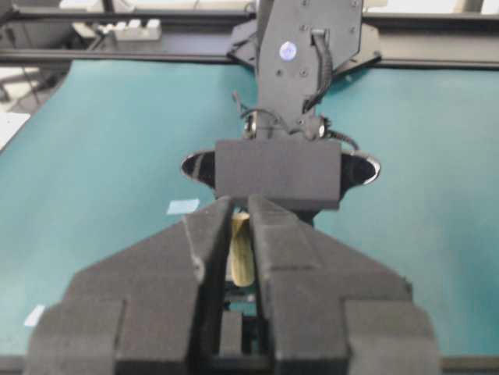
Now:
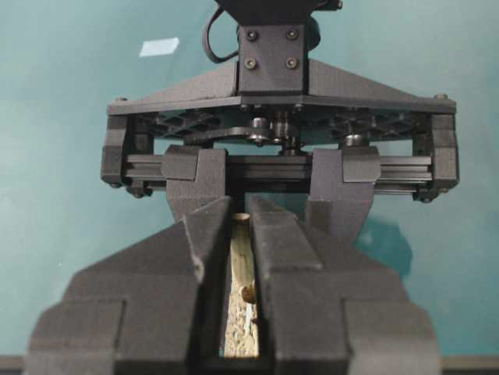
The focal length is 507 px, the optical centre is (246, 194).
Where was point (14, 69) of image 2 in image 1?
[63, 217]
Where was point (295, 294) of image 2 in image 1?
on the gripper
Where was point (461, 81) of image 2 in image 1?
[425, 250]
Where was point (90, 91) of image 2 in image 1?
[126, 240]
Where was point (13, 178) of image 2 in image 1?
hidden
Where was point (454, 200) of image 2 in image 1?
hidden
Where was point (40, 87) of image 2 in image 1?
[85, 235]
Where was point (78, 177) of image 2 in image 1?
hidden
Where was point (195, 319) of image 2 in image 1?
on the gripper
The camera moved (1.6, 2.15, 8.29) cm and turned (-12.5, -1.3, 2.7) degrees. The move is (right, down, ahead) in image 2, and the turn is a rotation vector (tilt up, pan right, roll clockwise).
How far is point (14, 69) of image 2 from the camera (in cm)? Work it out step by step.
In image 1: (63, 217)
Lens distortion: small
With the camera's turn undone = (63, 217) rotated by (12.5, 1.3, -2.7) degrees = (72, 114)
Shift in x = 72 - 14 = 58 px
Pixels from centre = 72 - 246 = -174 px
Depth = (focal length × move right - pixels from centre × move ahead) / shift = (507 × 1.6 - (-174) × 8.29) / 58 = (811.2 - (-1442.46)) / 58 = 2253.66 / 58 = 38.9 cm
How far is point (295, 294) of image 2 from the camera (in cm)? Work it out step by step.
In image 1: it moves with the camera, so can't triangulate
Depth ≈ 8.3 cm
